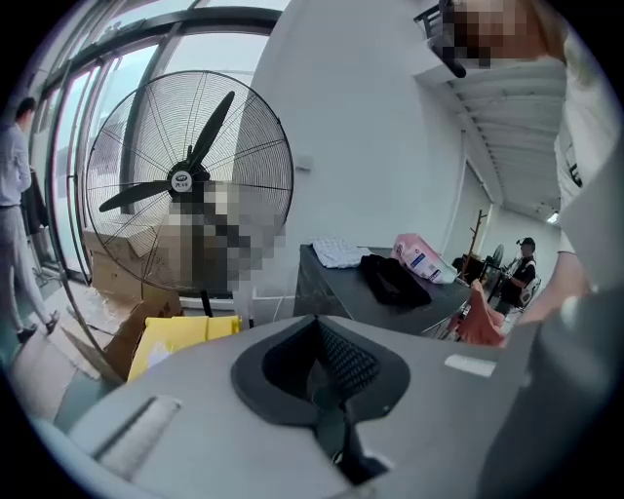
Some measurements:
Depth reading at the large standing fan at (186, 180)? Tell me briefly. Around 31.3 cm.
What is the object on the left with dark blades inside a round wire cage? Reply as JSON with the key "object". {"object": "fan"}
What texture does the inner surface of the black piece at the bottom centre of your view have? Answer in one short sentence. It has a grid-like texture of small raised bumps or holes.
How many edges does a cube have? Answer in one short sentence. A cube has twelve edges.
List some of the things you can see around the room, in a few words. Fan, cardboard, windows, dark cabinet, cloths, people
